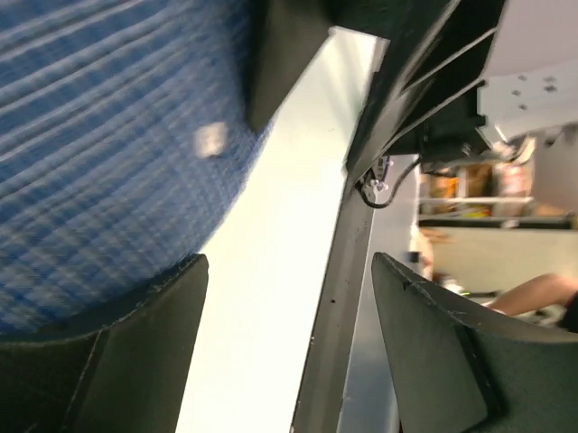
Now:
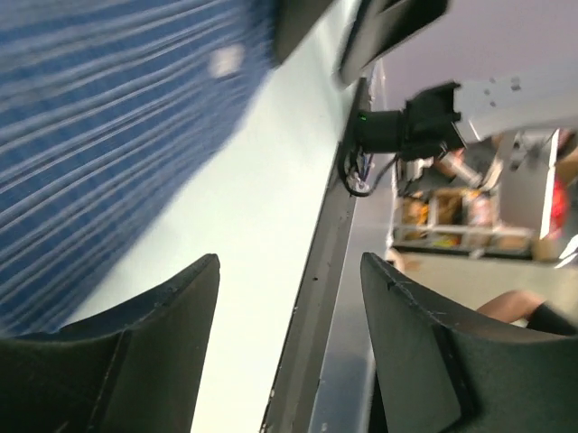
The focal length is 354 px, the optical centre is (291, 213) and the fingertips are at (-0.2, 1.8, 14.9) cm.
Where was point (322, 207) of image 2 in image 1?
[337, 223]
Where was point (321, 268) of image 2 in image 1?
[339, 286]
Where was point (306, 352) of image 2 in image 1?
[327, 375]
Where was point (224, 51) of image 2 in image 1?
[207, 131]
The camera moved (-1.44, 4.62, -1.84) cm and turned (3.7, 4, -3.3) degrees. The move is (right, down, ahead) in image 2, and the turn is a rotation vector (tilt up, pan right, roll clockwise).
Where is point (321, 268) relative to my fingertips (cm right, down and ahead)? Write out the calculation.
In image 1: (339, 286)
Lens distortion: small
Corrected for the turn = (339, 286) rotated by (-3.7, -4, 3.3) degrees = (310, 312)
Shift in y = 312 - 268 = 44 px
Pixels from centre = 312 - 213 = 99 px
Depth = (focal length * move down - pixels from centre * move ahead) / shift = (354 * 4.62 - 99 * (-1.84)) / 44 = (1635.48 - (-182.16)) / 44 = 1817.64 / 44 = 41.3 cm
Right of the camera = (x - centre x) * depth / focal length = (321 - 291) * 41.3 / 354 = 3.5 cm
Down from the camera = (y - centre y) * depth / focal length = (268 - 213) * 41.3 / 354 = 6.4 cm
Offset = (right, down, depth) - fingertips = (3.5, 6.4, 41.3) - (-0.2, 1.8, 14.9) = (3.7, 4.6, 26.4) cm
Between the fingers? no
